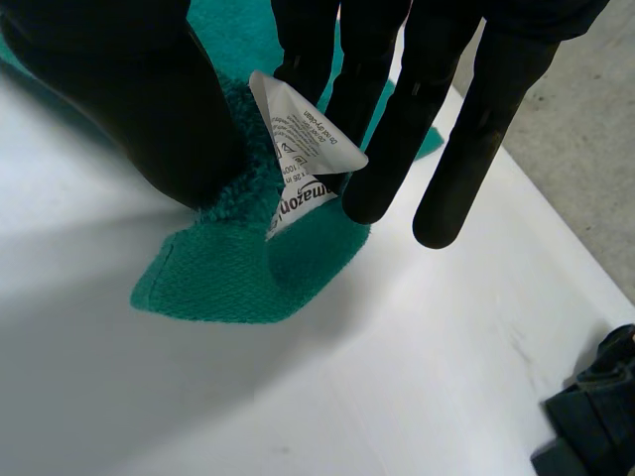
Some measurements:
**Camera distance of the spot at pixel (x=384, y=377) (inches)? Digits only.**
6.7

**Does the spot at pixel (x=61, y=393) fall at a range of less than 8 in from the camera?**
Yes.

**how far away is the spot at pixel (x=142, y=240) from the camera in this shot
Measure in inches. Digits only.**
5.4

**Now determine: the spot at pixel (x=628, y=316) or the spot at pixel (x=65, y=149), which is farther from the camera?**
spot at pixel (x=628, y=316)

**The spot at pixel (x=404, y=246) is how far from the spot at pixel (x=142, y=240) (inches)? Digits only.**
6.1

